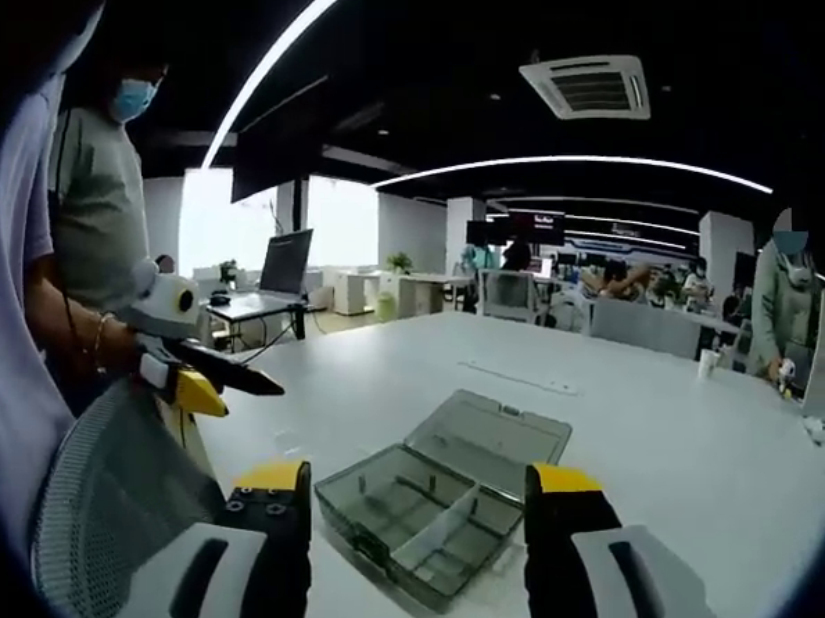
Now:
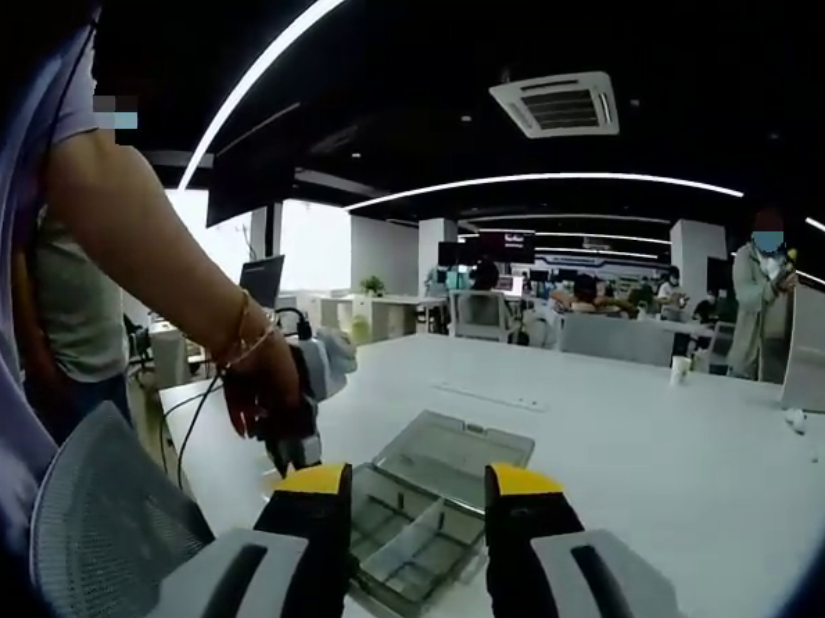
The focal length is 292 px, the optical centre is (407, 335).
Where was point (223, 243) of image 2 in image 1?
[250, 216]
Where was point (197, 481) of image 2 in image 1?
[217, 459]
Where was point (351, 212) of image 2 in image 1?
[378, 189]
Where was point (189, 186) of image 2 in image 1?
[213, 164]
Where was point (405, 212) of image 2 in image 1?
[433, 191]
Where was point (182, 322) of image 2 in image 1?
moved
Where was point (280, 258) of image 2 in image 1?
[308, 232]
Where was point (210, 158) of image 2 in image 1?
[233, 137]
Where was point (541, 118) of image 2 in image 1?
[572, 99]
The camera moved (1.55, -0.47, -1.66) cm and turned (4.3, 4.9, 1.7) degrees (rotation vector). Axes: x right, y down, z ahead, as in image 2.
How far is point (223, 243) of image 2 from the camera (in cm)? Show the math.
In image 1: (250, 216)
Lens distortion: too large to triangulate
Depth: about 343.0 cm
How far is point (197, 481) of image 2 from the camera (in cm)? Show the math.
In image 1: (217, 459)
Lens distortion: too large to triangulate
Depth: about 28.4 cm
